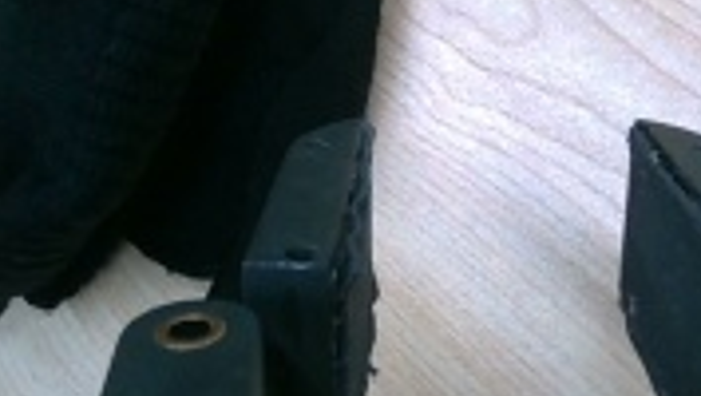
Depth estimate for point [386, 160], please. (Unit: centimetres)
15cm

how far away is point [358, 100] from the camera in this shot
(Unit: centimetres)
15cm

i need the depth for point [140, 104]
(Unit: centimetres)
12cm

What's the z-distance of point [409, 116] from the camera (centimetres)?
15cm

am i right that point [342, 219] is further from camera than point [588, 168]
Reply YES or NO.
NO

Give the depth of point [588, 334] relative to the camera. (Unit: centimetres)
13cm

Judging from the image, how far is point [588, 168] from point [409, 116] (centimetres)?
3cm

